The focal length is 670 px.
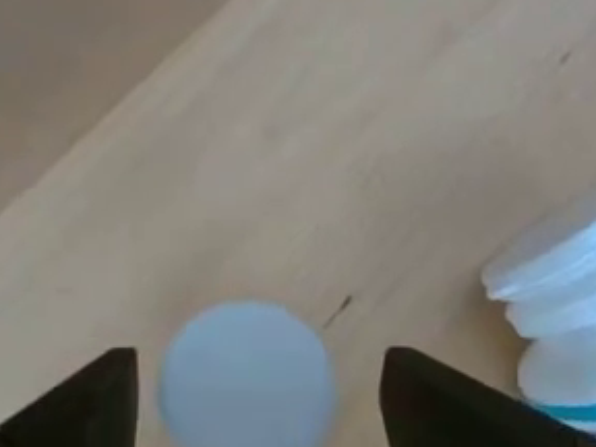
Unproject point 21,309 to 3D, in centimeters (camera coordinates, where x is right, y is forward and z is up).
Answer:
(-6.5, 14.9, -2.0)

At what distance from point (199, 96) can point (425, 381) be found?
0.096 meters

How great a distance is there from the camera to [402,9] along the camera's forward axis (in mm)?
172

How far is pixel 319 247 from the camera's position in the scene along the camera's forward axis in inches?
6.36

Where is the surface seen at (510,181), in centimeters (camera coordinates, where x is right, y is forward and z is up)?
(4.9, 17.0, 1.0)

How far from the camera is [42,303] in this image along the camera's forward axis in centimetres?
15.0

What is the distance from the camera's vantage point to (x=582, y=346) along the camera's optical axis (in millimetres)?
135

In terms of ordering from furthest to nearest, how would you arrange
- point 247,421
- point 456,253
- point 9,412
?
point 456,253 → point 9,412 → point 247,421

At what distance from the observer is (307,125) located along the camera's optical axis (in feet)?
0.542

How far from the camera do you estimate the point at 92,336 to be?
0.151m

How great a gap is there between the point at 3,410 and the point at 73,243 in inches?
1.68

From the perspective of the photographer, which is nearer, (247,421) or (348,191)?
(247,421)

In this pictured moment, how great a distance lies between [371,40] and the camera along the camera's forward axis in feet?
0.558

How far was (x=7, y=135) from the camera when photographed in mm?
154

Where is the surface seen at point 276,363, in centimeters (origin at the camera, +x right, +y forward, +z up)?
(-0.3, 9.5, -2.0)

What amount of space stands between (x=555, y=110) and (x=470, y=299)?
0.050m

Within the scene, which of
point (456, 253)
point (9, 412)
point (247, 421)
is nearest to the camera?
point (247, 421)

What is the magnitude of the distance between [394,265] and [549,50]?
6.5cm

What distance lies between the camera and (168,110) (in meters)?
0.161

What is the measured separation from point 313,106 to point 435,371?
87mm

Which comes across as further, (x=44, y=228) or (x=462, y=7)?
(x=462, y=7)

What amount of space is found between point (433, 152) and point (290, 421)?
0.302ft

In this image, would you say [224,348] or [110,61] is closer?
[224,348]
